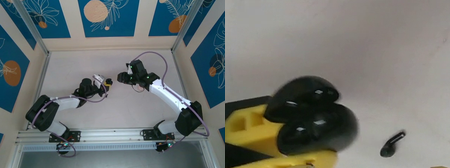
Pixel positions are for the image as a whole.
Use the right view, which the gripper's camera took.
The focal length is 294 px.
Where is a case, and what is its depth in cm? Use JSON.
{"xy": [312, 115], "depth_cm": 15.9}
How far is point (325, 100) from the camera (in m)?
0.161
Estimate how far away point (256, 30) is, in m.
0.464
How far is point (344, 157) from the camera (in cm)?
33.9
